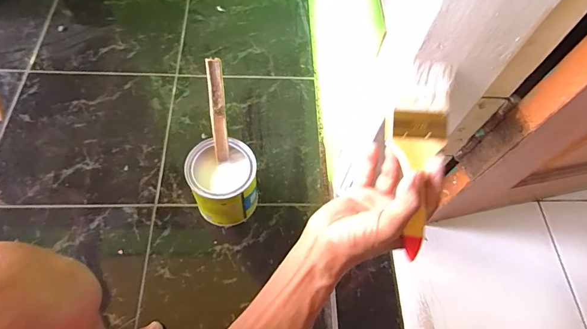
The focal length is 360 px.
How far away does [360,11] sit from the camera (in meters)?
1.13

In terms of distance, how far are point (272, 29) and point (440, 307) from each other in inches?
26.89

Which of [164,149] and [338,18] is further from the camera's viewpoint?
[338,18]

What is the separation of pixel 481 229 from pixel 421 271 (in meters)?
0.15

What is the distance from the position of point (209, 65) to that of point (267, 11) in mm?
446

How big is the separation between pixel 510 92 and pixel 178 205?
0.53 m

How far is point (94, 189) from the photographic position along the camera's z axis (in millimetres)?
650

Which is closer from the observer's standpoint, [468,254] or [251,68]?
[468,254]

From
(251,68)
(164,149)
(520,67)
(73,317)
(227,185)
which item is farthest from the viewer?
(251,68)

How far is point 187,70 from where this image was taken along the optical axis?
79.3 centimetres

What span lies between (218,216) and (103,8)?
2.056ft

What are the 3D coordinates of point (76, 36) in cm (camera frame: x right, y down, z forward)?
(-48.9, -28.8, 82.2)

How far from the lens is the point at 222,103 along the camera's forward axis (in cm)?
54.3

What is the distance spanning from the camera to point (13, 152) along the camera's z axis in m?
0.68

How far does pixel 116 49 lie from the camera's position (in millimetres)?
812

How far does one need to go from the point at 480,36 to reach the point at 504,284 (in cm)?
47.2

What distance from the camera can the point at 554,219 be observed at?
0.67 m

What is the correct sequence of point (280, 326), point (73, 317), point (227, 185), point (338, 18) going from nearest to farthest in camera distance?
point (73, 317)
point (280, 326)
point (227, 185)
point (338, 18)

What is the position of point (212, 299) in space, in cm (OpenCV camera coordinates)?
(-12.8, 21.4, 57.9)

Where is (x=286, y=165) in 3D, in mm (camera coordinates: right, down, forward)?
(-14, 3, 697)

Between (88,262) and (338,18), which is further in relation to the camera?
(338,18)

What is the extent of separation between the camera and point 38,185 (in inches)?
25.60

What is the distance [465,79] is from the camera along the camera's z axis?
35.3 centimetres
